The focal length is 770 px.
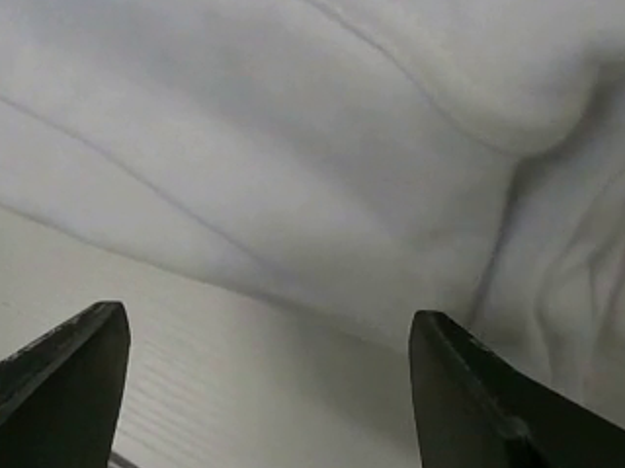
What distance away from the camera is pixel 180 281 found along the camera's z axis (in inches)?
8.35

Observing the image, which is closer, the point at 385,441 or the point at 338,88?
the point at 338,88

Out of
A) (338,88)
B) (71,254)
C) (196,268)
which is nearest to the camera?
(338,88)

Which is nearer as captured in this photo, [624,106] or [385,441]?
[624,106]

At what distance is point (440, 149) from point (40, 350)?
7.9cm

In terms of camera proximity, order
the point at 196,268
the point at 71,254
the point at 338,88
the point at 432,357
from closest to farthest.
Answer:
the point at 432,357, the point at 338,88, the point at 196,268, the point at 71,254

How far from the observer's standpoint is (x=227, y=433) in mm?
227

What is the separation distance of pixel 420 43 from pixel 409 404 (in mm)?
90

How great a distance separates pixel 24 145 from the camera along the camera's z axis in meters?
0.209

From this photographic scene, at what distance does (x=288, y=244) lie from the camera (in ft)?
0.561

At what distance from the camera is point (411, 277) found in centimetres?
16.0

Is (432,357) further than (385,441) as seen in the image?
No

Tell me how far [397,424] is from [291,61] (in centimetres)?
9.4

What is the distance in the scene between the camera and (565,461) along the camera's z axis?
0.076m

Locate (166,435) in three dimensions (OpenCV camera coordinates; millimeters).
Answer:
(-46, 64, 243)

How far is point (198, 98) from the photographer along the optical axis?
6.84 inches

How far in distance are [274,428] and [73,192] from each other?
8.6 centimetres

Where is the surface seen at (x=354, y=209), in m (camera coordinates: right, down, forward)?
(0.009, -0.005, 0.161)

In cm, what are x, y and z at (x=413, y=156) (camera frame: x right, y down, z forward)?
(1.9, -1.5, 14.7)

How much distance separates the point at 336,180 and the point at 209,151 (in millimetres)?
34

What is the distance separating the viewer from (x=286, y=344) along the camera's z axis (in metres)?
0.201

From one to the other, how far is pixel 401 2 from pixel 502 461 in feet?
0.288

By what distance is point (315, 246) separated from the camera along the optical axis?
0.168 m
